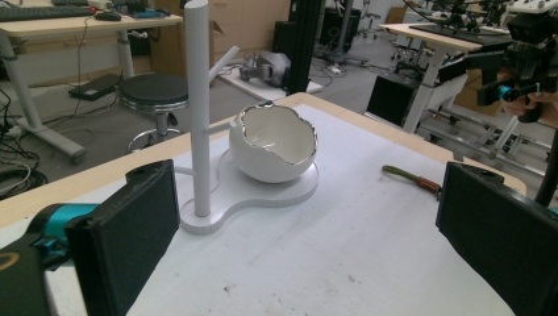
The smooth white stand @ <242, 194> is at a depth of 42 cm.
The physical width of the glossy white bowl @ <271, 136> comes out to 13 cm.
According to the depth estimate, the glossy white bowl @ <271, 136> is 48 cm from the camera.
